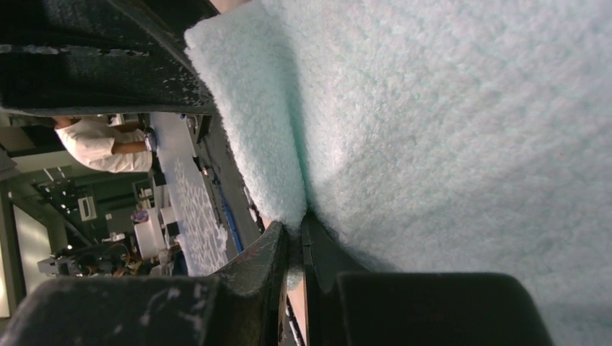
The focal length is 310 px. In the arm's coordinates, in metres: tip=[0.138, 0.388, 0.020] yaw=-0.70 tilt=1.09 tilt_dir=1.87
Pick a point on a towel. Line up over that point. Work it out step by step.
Towel: at (415, 111)
Going straight down, the gripper lands at: (297, 218)
Offset right in the picture ≈ 0.058 m
Offset up in the picture ≈ 0.059 m
Picture right, in the arm's axes = (cos(yaw), sin(yaw)) = (cos(-0.70), sin(-0.70)) = (0.765, -0.644)
Picture up, in the arm's axes = (-sin(yaw), cos(yaw)) = (0.644, 0.765)
Move = offset right * picture right + offset up * picture up = 0.058 * (0.765, -0.644) + 0.059 * (0.644, 0.765) = (0.082, 0.008) m
New position = tip + move = (0.138, 0.388) + (0.082, 0.008) = (0.220, 0.396) m
Length of the move = sqrt(0.082^2 + 0.008^2) = 0.082 m
Already lined up (within 0.02 m)? 0.082 >= 0.02, so no
